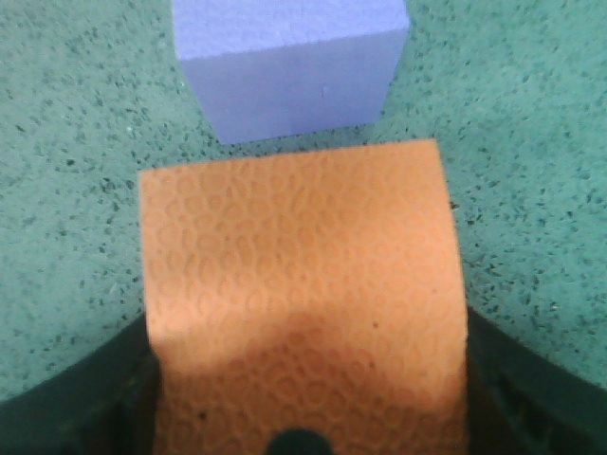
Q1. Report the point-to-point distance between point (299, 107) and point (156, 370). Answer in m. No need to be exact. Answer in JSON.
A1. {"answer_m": 0.09}

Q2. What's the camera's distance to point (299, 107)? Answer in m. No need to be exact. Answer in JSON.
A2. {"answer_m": 0.15}

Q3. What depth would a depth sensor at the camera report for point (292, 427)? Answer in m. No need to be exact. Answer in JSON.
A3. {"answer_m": 0.08}

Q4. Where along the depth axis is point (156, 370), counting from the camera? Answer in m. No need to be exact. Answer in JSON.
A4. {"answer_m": 0.08}

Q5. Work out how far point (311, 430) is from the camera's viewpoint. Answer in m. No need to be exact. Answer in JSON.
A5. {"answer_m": 0.08}

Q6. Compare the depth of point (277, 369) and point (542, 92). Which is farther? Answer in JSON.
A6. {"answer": "point (542, 92)"}

